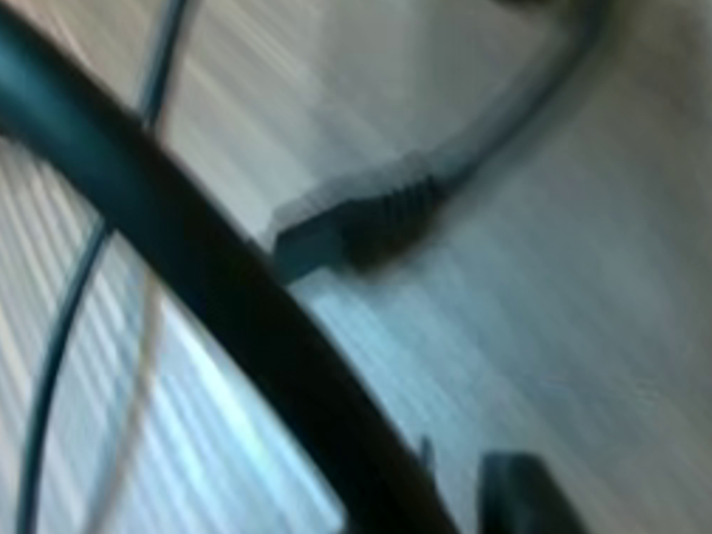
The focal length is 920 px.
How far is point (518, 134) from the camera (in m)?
0.198
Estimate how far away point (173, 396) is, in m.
0.242
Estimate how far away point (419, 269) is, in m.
0.206
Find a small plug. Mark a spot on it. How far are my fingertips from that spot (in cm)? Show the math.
Where the fingertips would meet: pixel (465, 495), depth ≈ 9.5 cm
Small plug: pixel (360, 230), depth ≈ 21.6 cm
Ahead = object depth - fingertip depth = 21.6 - 9.5 = 12.1 cm
Right of the fingertips ≈ -2.5 cm
Down from the fingertips ≈ -1.8 cm
Distance = √(ahead² + right² + down²) = √(12.1² + (-2.5)² + (-1.8)²) = 12.5 cm
